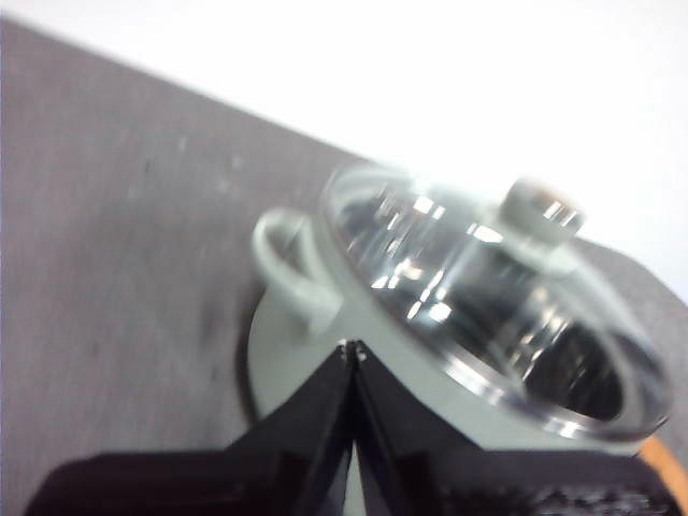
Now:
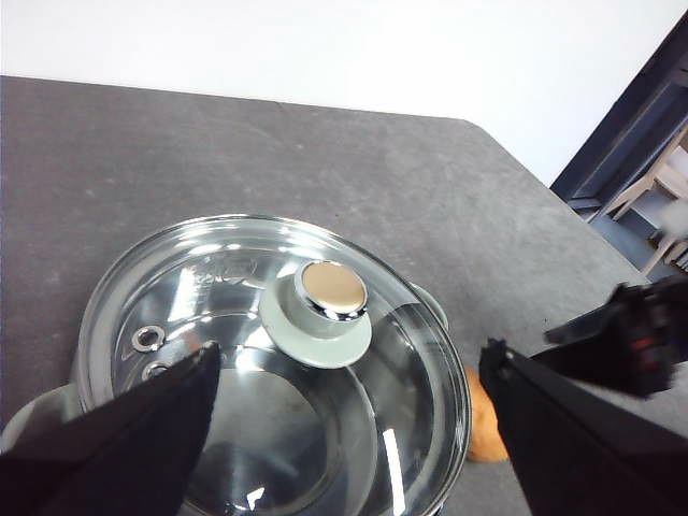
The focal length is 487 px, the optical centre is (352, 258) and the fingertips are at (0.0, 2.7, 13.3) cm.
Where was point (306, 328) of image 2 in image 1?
[524, 227]
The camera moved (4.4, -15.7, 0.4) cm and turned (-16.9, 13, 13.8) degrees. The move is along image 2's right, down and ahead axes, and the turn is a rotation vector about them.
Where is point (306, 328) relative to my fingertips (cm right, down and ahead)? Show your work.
Match in image 1: (524, 227)
Lens distortion: small
Without the rotation = (524, 227) rotated by (16.9, -13, -13.8) degrees = (385, 53)
Parallax in y = 53 - 328 = -275 px
Pixels from centre = 53 - 258 = -205 px
Depth = (focal length × move down - pixels from centre × move ahead) / parallax = (487 × (-15.7) - (-205) × 0.4) / (-275) = (-7645.9 - (-82)) / (-275) = -7563.9 / (-275) = 27.5 cm
Right of the camera = (x - centre x) × depth / focal length = (306 - 352) × 27.5 / 487 = -2.6 cm
Down from the camera = (y - centre y) × depth / focal length = (328 - 258) × 27.5 / 487 = 4.0 cm
From the fingertips = (right, down, depth) - fingertips = (-2.6, 4.0, 27.5) - (0.0, 2.7, 13.3) = (-2.6, 1.3, 14.2) cm
Is that point where the fingertips would close? no
